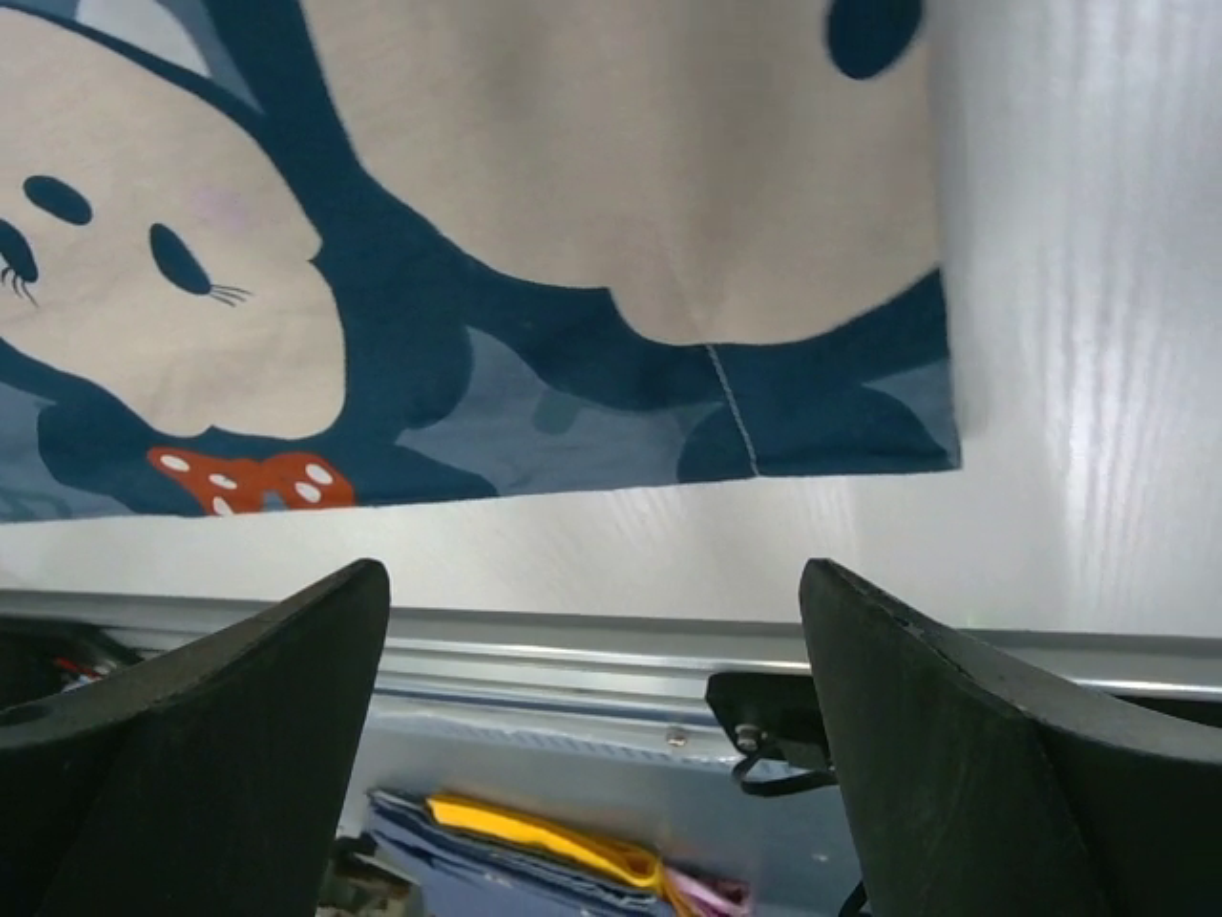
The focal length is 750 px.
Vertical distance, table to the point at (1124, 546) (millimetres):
0
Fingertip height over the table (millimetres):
54
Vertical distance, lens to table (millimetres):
128
